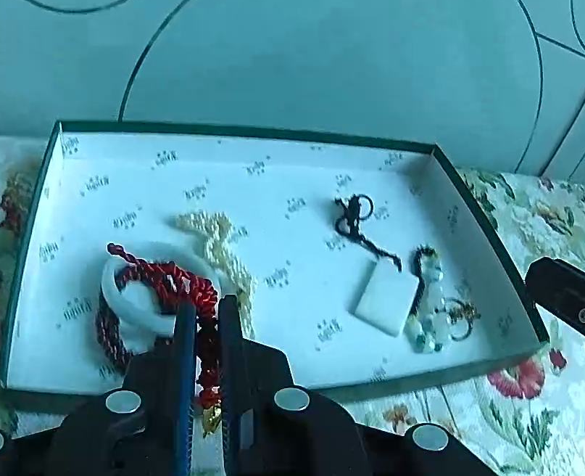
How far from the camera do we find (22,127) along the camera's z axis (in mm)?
345

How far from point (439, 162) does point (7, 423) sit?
15.14 inches

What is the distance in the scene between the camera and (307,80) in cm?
38.6

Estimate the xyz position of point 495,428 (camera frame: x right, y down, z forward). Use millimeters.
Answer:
(138, 125, 253)

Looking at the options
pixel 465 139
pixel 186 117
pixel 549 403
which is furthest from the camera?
pixel 465 139

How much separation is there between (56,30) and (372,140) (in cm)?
28.3

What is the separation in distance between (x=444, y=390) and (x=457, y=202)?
0.169 metres

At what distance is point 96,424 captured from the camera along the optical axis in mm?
70

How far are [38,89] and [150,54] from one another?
0.106 metres

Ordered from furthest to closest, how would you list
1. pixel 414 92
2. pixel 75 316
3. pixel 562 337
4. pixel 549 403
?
pixel 414 92 > pixel 562 337 > pixel 549 403 > pixel 75 316

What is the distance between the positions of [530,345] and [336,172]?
0.700 feet

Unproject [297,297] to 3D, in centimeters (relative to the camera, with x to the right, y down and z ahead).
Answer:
(0.4, 3.8, 28.2)

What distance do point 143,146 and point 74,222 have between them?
0.084 metres

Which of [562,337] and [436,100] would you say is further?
[436,100]

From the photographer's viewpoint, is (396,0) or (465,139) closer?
(396,0)

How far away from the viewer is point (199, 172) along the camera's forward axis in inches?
13.23

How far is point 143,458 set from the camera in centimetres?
7.0

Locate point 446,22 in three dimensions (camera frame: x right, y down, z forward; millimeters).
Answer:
(154, -196, 368)

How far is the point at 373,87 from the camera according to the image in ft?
1.335

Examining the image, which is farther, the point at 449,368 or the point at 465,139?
the point at 465,139

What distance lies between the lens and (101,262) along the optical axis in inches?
10.14

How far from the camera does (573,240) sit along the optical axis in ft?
1.410

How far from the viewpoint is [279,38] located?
13.73 inches
